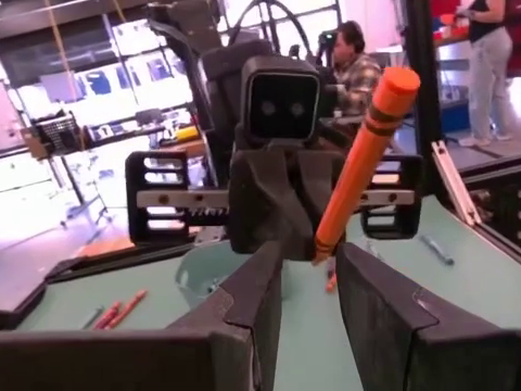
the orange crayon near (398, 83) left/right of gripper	right
